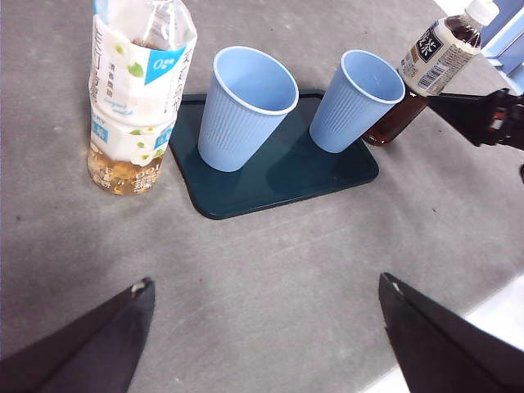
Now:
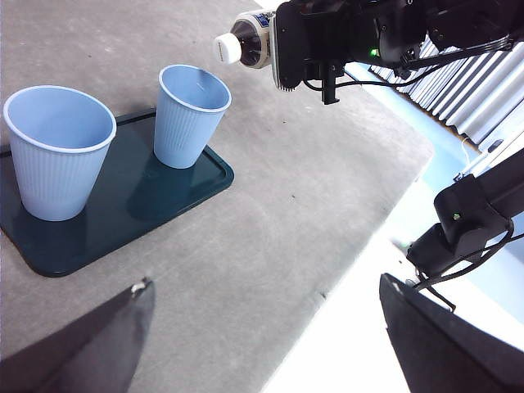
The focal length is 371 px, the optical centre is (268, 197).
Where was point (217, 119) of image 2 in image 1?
[383, 111]
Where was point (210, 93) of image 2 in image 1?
[383, 84]
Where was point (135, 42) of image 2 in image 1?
[312, 23]
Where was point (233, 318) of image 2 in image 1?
[350, 310]
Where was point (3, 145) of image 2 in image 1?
[191, 94]
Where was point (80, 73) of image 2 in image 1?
[261, 44]
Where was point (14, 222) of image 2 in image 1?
[188, 161]
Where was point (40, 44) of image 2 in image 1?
[234, 11]
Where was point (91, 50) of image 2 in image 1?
[274, 24]
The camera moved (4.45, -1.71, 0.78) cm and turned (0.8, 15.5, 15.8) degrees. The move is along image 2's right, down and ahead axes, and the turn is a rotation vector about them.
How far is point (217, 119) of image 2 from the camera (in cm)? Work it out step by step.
In image 1: (383, 111)
Lens distortion: small
With the camera's turn undone = (383, 111) rotated by (-0.8, -15.5, -15.8) degrees = (255, 106)
Parallax in x = 255 - 217 = 38 px
Pixels from centre = 255 - 268 = -13 px
Depth = (focal length * move right - pixels from centre * move ahead) / parallax = (371 * 4.45 - (-13) * 0.78) / 38 = (1650.95 - (-10.14)) / 38 = 1661.09 / 38 = 43.7 cm
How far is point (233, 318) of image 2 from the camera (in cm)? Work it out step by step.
In image 1: (350, 310)
Lens distortion: small
With the camera's turn undone = (350, 310) rotated by (-0.8, -15.5, -15.8) degrees = (277, 300)
Parallax in x = 277 - 233 = 44 px
Pixels from centre = 277 - 268 = 9 px
Depth = (focal length * move right - pixels from centre * move ahead) / parallax = (371 * 4.45 - 9 * 0.78) / 44 = (1650.95 - 7.02) / 44 = 1643.93 / 44 = 37.4 cm
